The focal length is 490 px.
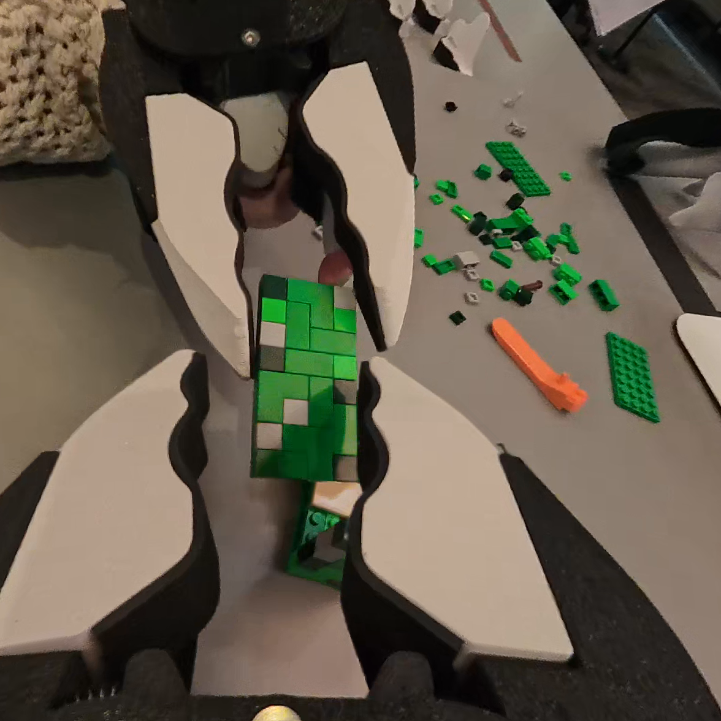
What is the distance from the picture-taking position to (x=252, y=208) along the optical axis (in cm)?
21.5

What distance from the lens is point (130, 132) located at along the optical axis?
5.89 inches

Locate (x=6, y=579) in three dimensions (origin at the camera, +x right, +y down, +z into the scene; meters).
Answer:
(-0.049, 0.030, 0.059)

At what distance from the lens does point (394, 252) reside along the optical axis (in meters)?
0.161

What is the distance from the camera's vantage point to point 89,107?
9.30 inches

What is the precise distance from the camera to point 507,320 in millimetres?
354

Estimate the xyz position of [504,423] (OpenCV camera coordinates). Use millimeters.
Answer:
(79, 38, 299)

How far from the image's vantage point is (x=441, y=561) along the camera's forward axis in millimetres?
73

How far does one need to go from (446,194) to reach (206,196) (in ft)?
0.939

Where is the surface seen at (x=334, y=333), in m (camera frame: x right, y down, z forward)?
(-0.010, -0.008, 0.161)

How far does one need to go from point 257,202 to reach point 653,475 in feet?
0.943

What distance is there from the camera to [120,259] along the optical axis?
0.785ft

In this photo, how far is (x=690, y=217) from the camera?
1.738 ft

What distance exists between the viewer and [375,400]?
110 mm
